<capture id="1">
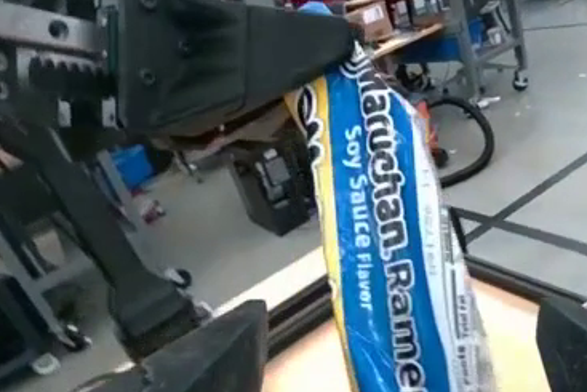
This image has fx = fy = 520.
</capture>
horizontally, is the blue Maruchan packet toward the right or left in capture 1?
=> right
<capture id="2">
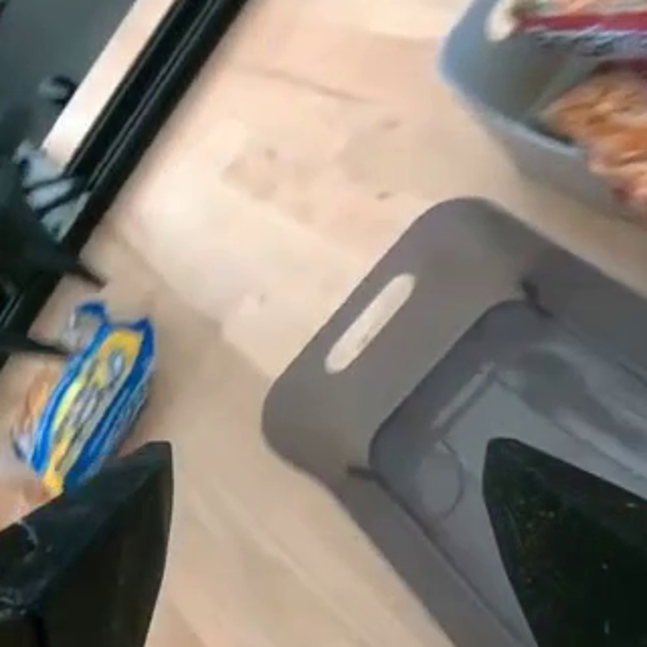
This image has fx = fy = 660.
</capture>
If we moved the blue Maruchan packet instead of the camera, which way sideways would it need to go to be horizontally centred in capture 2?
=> right
